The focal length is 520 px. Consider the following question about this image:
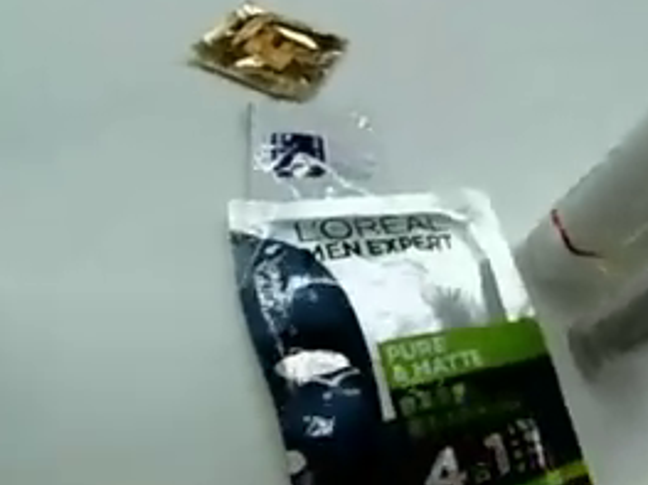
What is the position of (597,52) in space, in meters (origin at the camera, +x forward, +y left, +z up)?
(0.373, -0.223, 0.165)

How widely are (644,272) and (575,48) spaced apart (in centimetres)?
25.5

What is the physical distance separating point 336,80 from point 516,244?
12.0 centimetres

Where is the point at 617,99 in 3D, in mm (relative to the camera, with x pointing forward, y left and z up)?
(339, -217, 113)

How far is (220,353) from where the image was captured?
0.558 ft

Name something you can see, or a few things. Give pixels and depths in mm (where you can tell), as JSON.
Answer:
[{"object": "gold sachet", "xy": [269, 50], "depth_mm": 252}, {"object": "small clear sachet", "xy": [299, 153]}]

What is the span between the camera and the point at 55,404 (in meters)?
0.146

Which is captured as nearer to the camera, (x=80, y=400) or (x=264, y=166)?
(x=80, y=400)

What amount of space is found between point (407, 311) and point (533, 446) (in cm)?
7.2

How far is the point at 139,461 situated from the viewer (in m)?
0.144

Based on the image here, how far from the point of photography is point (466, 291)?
204 millimetres

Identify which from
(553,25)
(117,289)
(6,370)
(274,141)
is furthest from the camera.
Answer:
(553,25)

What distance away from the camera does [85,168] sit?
0.633 ft

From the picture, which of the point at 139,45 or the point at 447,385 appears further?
the point at 139,45

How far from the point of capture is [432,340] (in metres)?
0.188

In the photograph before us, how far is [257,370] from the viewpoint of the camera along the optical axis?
170mm

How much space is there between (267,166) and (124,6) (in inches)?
5.32

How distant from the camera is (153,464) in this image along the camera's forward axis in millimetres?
145
